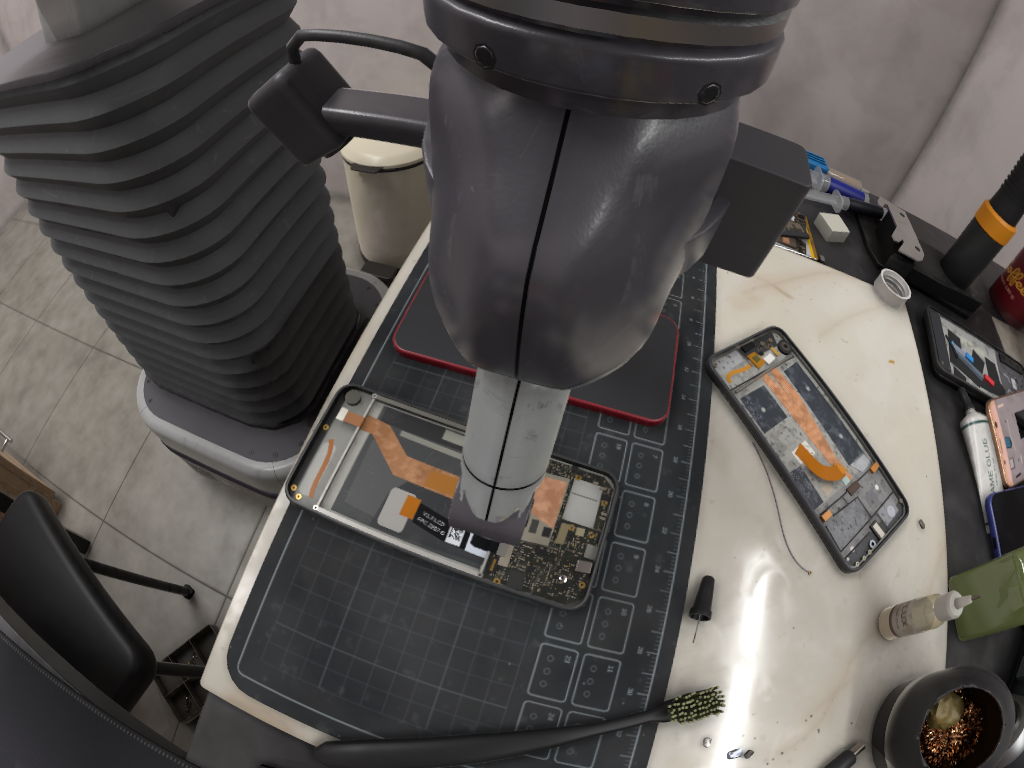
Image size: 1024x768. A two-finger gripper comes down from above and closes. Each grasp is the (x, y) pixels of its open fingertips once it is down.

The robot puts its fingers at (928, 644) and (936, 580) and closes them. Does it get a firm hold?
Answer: Yes

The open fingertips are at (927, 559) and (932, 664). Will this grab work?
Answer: Yes

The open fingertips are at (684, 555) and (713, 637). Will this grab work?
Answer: No

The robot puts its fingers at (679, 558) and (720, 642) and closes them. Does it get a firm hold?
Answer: No

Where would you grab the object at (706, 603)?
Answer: [[654, 595], [742, 604]]

